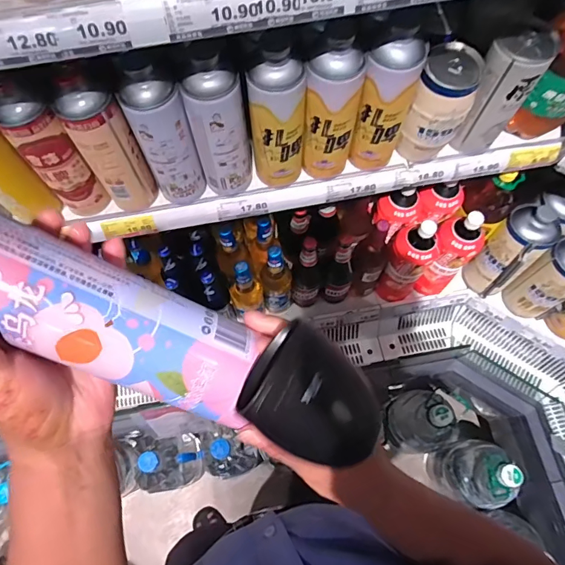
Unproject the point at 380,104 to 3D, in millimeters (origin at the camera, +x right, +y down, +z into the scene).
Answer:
(136, -247, 600)

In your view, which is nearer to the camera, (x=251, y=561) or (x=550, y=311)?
(x=251, y=561)

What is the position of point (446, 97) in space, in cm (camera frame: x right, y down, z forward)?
(22.8, -25.7, 60.3)

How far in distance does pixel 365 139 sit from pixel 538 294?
57.2 centimetres

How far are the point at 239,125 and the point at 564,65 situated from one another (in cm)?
49.2

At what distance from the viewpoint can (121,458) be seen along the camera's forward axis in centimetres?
109.3

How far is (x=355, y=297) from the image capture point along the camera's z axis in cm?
103.8

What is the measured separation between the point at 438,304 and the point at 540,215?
0.309 metres

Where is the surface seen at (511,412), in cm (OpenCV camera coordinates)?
(56.2, 32.1, 104.8)

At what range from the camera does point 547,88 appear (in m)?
0.645

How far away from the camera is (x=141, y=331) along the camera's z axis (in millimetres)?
236

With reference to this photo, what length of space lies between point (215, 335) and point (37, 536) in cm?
17.0

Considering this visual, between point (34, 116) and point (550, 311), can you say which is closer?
point (34, 116)

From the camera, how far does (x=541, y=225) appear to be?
0.871m

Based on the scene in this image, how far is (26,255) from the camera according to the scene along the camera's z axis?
0.220 m

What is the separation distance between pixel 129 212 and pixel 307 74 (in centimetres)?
36.0

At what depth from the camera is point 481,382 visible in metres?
1.059

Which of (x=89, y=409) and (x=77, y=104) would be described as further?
(x=77, y=104)

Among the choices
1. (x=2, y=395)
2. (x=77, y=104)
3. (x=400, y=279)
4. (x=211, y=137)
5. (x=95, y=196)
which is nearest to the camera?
(x=2, y=395)

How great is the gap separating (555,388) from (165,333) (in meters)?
1.119

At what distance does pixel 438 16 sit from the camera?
0.640 m

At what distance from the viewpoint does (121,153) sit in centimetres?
59.1

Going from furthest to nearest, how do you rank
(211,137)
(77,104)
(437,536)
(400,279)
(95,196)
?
(400,279) > (95,196) > (211,137) > (77,104) > (437,536)
